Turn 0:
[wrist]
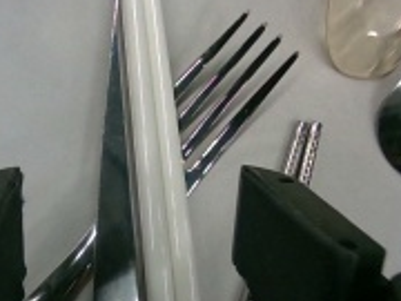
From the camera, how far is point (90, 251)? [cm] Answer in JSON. {"value_cm": 12.8}
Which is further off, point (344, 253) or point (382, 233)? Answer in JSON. {"value": "point (382, 233)"}
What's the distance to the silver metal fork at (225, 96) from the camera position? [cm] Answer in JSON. {"value_cm": 14.9}
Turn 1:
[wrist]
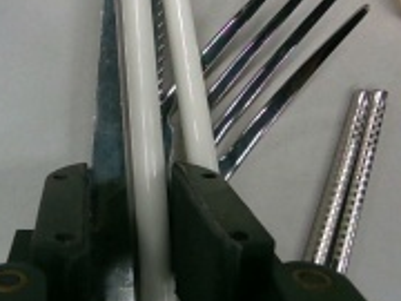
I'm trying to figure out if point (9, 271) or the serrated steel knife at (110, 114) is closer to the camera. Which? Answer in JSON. {"value": "point (9, 271)"}
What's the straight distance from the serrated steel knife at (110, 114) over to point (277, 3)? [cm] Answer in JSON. {"value_cm": 5.0}
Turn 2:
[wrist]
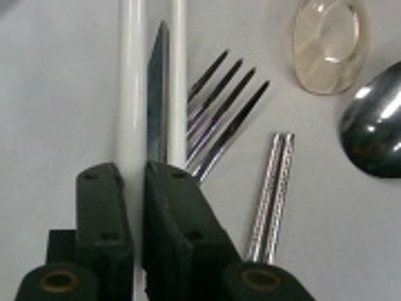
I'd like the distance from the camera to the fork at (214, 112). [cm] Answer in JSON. {"value_cm": 18.1}
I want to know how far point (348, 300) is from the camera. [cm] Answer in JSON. {"value_cm": 18.2}
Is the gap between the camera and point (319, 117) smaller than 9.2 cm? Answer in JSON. {"value": false}
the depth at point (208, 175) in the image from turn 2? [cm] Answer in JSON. {"value_cm": 17.7}
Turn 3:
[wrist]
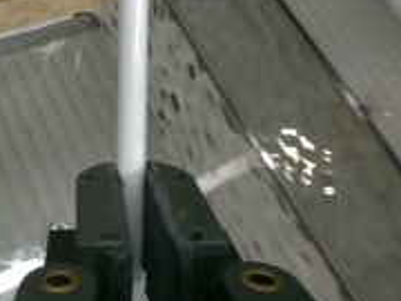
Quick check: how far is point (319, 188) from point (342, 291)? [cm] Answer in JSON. {"value_cm": 8.1}
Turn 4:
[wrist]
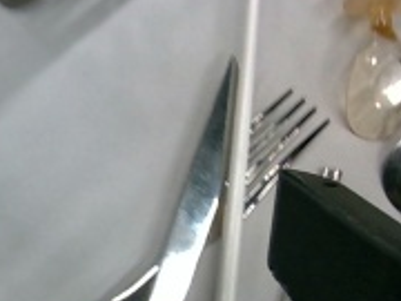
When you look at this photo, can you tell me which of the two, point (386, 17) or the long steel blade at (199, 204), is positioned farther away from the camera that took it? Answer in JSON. {"value": "point (386, 17)"}
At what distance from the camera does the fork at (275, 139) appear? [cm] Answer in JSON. {"value_cm": 20.3}
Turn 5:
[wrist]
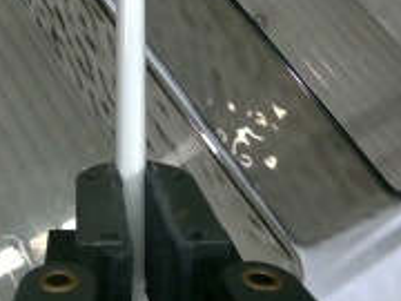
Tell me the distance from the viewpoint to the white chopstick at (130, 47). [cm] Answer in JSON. {"value_cm": 8.6}
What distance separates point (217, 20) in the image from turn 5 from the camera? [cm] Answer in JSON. {"value_cm": 23.3}
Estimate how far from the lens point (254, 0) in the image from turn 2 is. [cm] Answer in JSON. {"value_cm": 19.3}
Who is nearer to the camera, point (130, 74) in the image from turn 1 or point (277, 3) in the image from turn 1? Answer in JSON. {"value": "point (130, 74) in the image from turn 1"}
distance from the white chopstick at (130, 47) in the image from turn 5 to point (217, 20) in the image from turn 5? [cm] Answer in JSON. {"value_cm": 15.3}
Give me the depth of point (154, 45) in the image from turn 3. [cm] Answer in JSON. {"value_cm": 25.0}
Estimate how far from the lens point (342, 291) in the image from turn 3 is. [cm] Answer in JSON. {"value_cm": 18.9}
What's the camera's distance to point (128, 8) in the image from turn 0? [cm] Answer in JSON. {"value_cm": 14.3}
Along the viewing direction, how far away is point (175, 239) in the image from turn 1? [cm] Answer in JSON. {"value_cm": 8.9}
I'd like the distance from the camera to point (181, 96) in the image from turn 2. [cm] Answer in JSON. {"value_cm": 17.4}
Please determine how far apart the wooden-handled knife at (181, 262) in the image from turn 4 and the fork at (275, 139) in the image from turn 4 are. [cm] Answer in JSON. {"value_cm": 6.3}
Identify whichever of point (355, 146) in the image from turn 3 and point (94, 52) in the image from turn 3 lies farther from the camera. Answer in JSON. {"value": "point (94, 52) in the image from turn 3"}
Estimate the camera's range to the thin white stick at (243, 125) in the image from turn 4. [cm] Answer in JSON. {"value_cm": 20.0}
